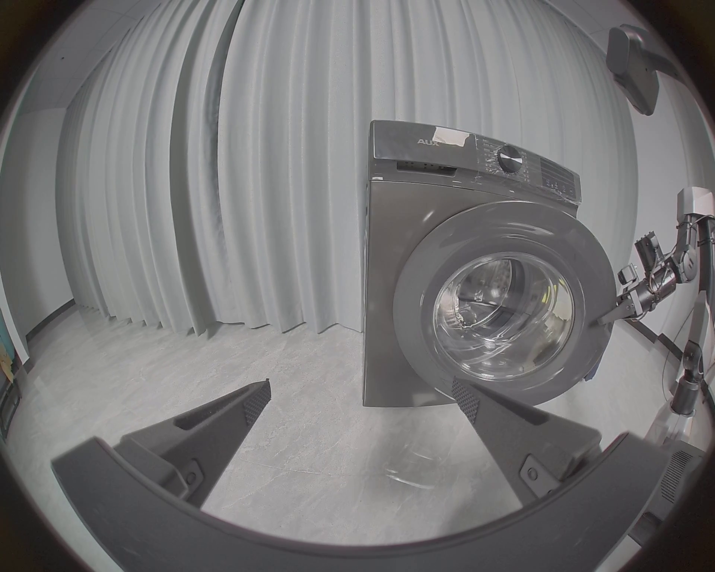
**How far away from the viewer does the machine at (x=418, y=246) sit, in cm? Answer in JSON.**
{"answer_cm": 37}

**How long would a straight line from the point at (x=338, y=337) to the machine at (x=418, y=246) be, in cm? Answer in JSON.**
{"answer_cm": 78}

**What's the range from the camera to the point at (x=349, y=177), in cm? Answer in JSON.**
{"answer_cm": 78}

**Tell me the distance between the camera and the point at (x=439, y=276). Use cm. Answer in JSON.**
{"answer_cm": 40}

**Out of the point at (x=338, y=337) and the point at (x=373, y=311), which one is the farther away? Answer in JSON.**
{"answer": "point at (x=338, y=337)"}

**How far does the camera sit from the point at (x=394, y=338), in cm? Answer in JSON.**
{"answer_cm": 48}

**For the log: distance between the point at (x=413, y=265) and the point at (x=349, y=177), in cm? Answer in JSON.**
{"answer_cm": 61}

